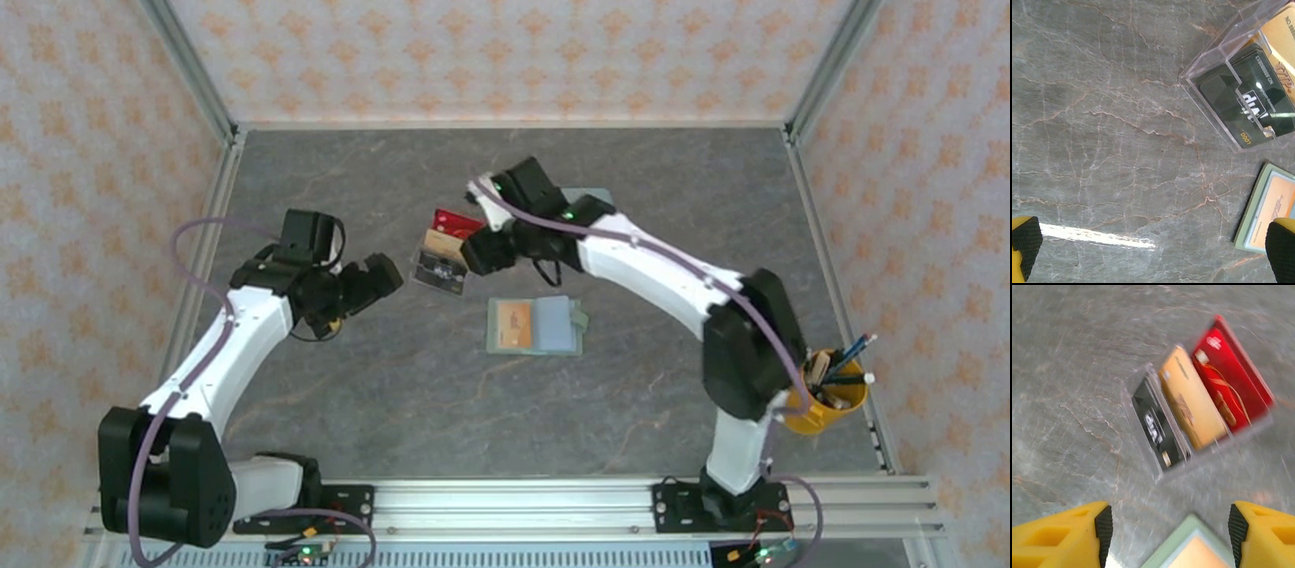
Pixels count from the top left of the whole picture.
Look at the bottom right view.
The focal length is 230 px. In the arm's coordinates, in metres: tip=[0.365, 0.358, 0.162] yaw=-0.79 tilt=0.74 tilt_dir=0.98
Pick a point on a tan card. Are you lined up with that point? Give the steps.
Tan card: at (1191, 406)
Going straight down, the gripper lands at: (1195, 497)
Gap right in the picture ≈ 0.001 m
Gap up in the picture ≈ 0.079 m
Picture right, in the arm's axes = (cos(yaw), sin(yaw)) = (cos(-0.79), sin(-0.79)) = (0.704, -0.710)
Picture up, in the arm's axes = (-sin(yaw), cos(yaw)) = (0.710, 0.704)
Move = gap right × picture right + gap up × picture up = 0.001 × (0.704, -0.710) + 0.079 × (0.710, 0.704) = (0.057, 0.055) m
Goal = tip + move = (0.365, 0.358) + (0.057, 0.055) = (0.422, 0.413) m
Distance to move = √(0.057² + 0.055²) = 0.079 m
Lined up (within 0.02 m)? 0.079 ≥ 0.02, so no
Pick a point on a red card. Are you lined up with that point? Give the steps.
Red card: at (1232, 382)
Going straight down, the gripper lands at: (1195, 497)
Gap right in the picture ≈ 0.037 m
Gap up in the picture ≈ 0.094 m
Picture right, in the arm's axes = (cos(yaw), sin(yaw)) = (cos(-0.79), sin(-0.79)) = (0.704, -0.710)
Picture up, in the arm's axes = (-sin(yaw), cos(yaw)) = (0.710, 0.704)
Move = gap right × picture right + gap up × picture up = 0.037 × (0.704, -0.710) + 0.094 × (0.710, 0.704) = (0.093, 0.040) m
Goal = tip + move = (0.365, 0.358) + (0.093, 0.040) = (0.458, 0.398) m
Distance to move = √(0.093² + 0.040²) = 0.101 m
Lined up (within 0.02 m)? 0.101 ≥ 0.02, so no
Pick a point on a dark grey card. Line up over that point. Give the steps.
Dark grey card: at (1156, 432)
Going straight down, the gripper lands at: (1195, 497)
Gap right in the picture ≈ -0.034 m
Gap up in the picture ≈ 0.060 m
Picture right, in the arm's axes = (cos(yaw), sin(yaw)) = (cos(-0.79), sin(-0.79)) = (0.704, -0.710)
Picture up, in the arm's axes = (-sin(yaw), cos(yaw)) = (0.710, 0.704)
Move = gap right × picture right + gap up × picture up = -0.034 × (0.704, -0.710) + 0.060 × (0.710, 0.704) = (0.019, 0.066) m
Goal = tip + move = (0.365, 0.358) + (0.019, 0.066) = (0.384, 0.424) m
Distance to move = √(0.019² + 0.066²) = 0.069 m
Already lined up (within 0.02 m)? 0.069 ≥ 0.02, so no
